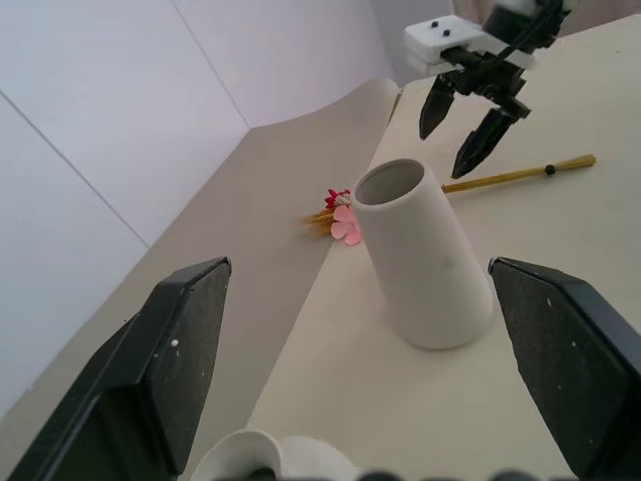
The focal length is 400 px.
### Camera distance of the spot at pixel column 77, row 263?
0.608 m

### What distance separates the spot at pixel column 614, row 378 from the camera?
0.061 m

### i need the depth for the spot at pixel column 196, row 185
0.826 m

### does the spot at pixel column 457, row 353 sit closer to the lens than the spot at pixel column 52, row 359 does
yes

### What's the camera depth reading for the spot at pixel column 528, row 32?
0.310 m

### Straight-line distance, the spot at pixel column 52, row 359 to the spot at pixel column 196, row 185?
0.406 m

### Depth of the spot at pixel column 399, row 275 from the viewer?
0.272 m

